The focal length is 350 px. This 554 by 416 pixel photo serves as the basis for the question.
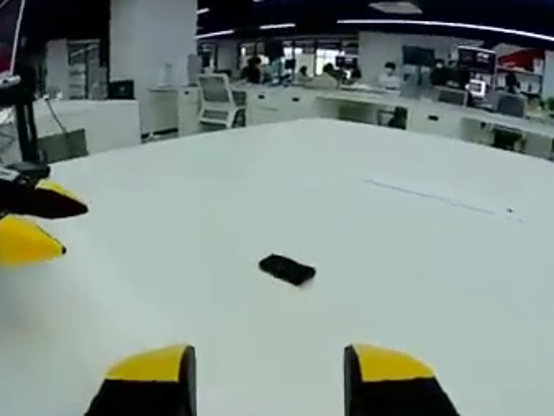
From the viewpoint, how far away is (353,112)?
3.033 m

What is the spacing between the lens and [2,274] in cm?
23.5

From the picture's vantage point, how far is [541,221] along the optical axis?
1.169 ft

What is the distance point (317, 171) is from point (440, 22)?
5557 mm

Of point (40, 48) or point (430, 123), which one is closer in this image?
point (430, 123)

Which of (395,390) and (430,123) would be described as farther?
(430,123)

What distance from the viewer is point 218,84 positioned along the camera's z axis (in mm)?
3250

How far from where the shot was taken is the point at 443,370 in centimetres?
16.7

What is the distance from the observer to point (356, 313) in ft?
0.724

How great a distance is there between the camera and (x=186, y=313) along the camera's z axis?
0.218 m

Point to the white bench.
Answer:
(536, 300)

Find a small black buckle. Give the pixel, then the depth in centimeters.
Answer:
(284,269), 26.5 centimeters

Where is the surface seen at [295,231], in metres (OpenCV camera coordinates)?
(0.018, 0.023, 0.336)

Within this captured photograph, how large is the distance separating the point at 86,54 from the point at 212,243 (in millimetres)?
6079

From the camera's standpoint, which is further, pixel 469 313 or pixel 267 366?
pixel 469 313

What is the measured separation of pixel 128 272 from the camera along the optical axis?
258 mm

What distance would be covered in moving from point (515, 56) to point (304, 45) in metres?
3.510

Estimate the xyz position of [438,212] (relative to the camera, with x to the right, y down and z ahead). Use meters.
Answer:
(0.195, 0.005, 0.386)

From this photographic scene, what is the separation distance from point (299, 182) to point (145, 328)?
32.0 centimetres
